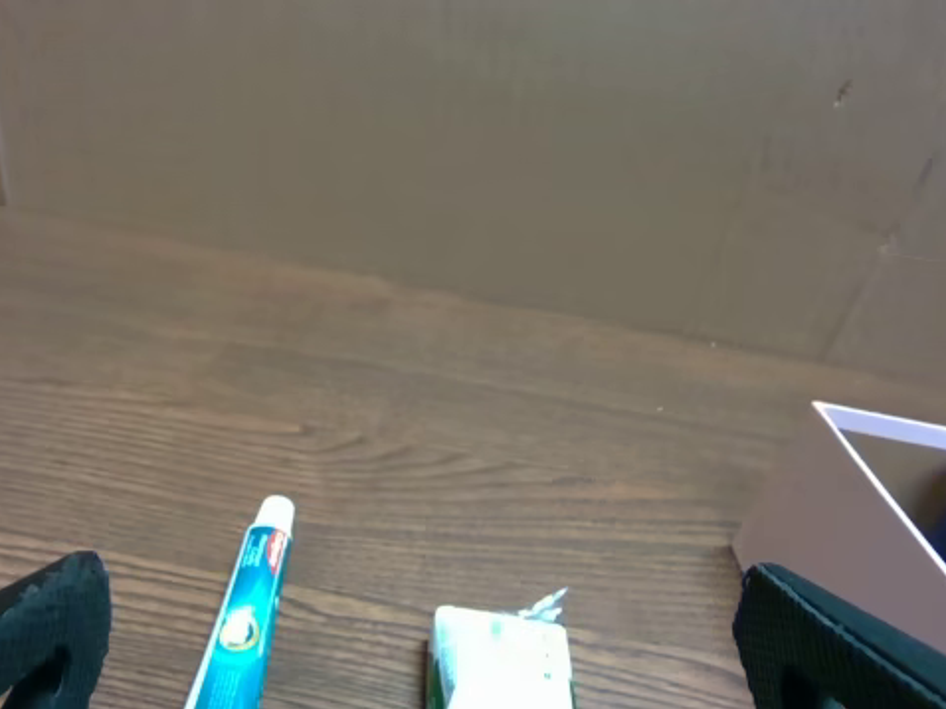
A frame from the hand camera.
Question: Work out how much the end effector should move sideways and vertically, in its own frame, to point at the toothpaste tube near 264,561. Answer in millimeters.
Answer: 71 mm to the left, 131 mm down.

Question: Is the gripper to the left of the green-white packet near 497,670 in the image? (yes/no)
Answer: Yes.

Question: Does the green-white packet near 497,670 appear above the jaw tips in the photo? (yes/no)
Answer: No.

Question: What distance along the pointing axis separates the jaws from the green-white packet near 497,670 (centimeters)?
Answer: Approx. 9.8 cm.

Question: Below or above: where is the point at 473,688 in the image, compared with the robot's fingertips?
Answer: Below.

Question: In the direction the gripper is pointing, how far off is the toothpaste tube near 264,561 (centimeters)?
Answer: Approx. 14.2 cm.

